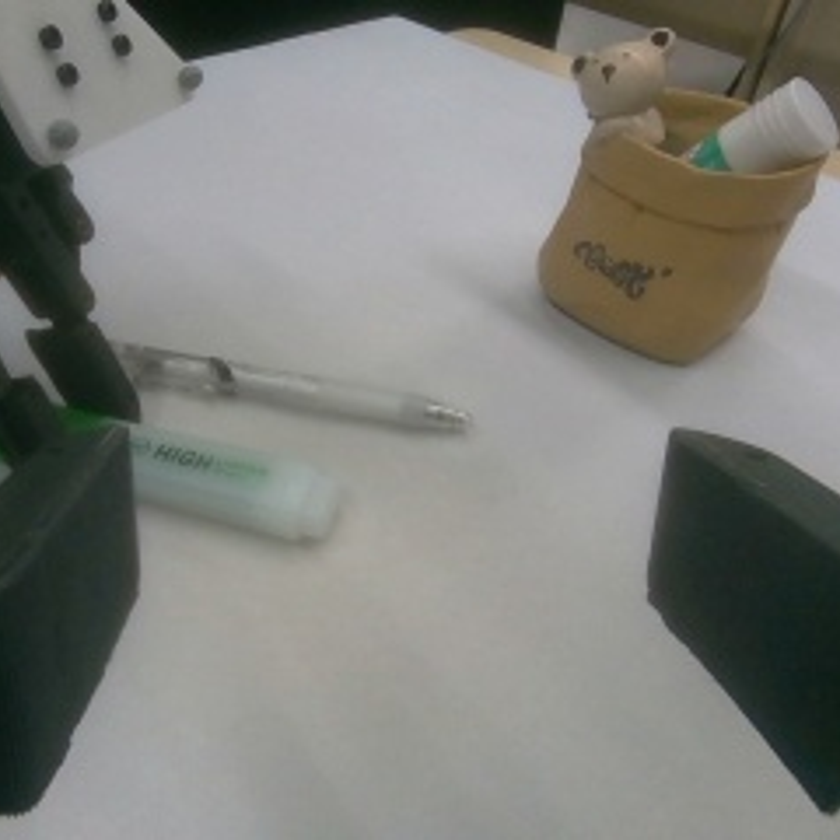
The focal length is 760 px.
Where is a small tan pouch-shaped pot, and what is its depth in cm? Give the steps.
Position in the image: (666, 236)
Endpoints: (615, 341), (731, 102)
Apparent size = sqrt((731 - 615)^2 + (341 - 102)^2) = 266 px
Actual size ≈ 9.9 cm
Depth = focal length * actual size / apparent size = 760 * 9.9 / 266 = 28.3 cm
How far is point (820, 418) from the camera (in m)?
0.27
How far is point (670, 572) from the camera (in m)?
0.10
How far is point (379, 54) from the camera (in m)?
0.55
